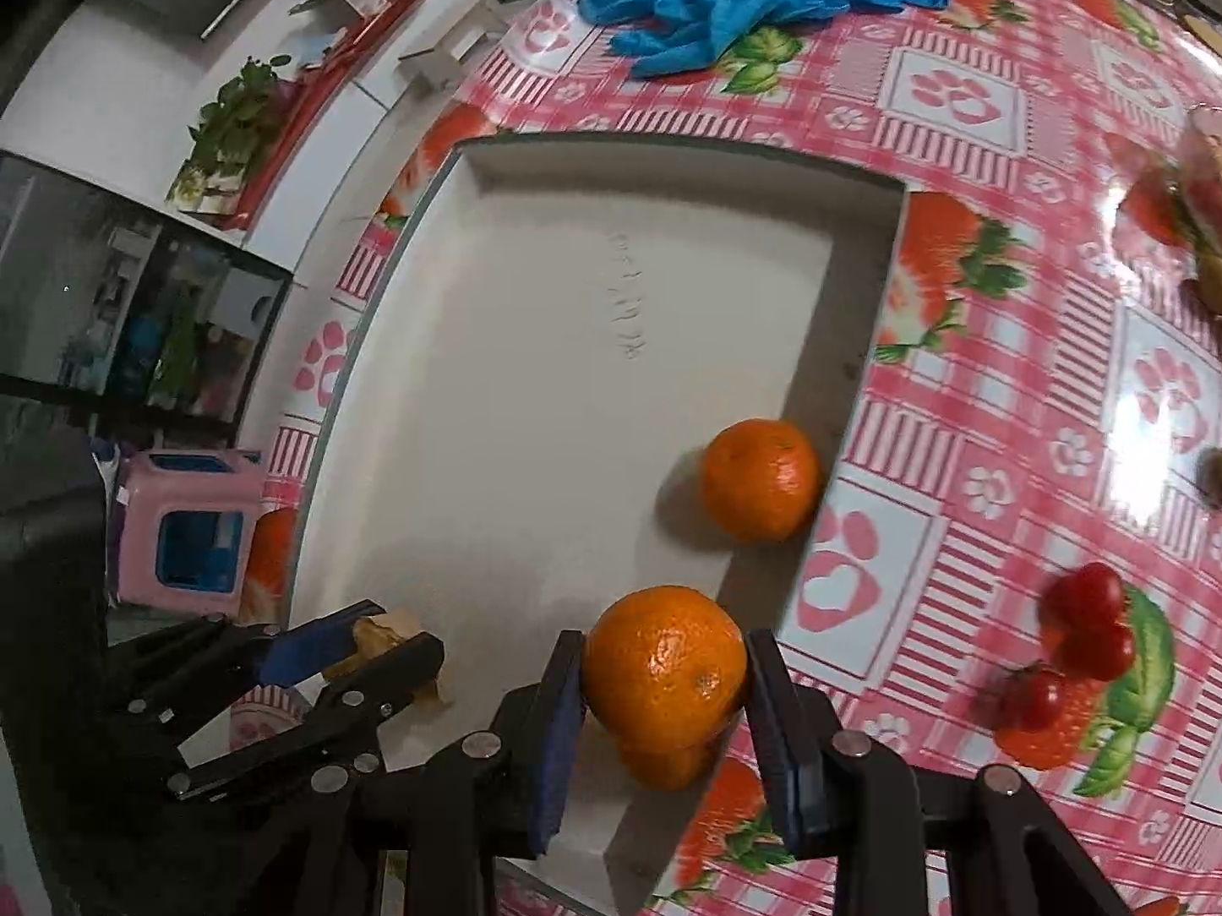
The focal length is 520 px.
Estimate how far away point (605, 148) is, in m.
0.178
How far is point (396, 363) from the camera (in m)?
0.224
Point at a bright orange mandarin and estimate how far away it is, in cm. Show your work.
Pixel: (758, 471)
Edge pixels: (759, 540), (762, 419)
Span in pixels = √((762 − 759)² + (540 − 419)²) = 121 px
Real span ≈ 3.6 cm
Depth = focal length × real span ÷ span in pixels = 520 × 3.6 ÷ 121 = 15.5 cm
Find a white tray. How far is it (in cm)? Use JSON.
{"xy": [584, 303], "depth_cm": 20.1}
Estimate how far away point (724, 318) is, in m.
0.185
